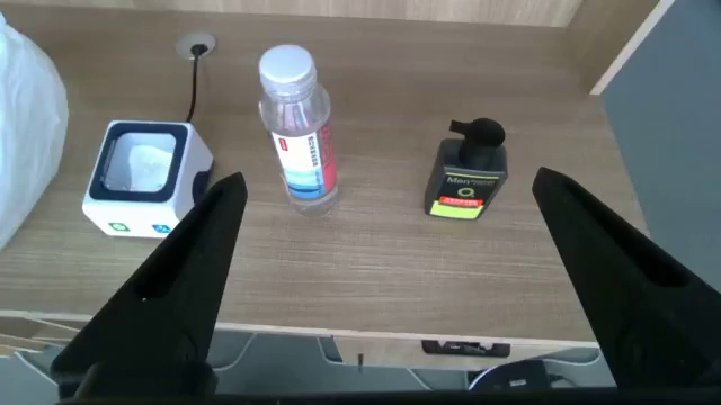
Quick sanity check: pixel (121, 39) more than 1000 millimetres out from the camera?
No
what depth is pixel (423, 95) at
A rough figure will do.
I'd say 529 millimetres.
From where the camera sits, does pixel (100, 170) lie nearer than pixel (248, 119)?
Yes
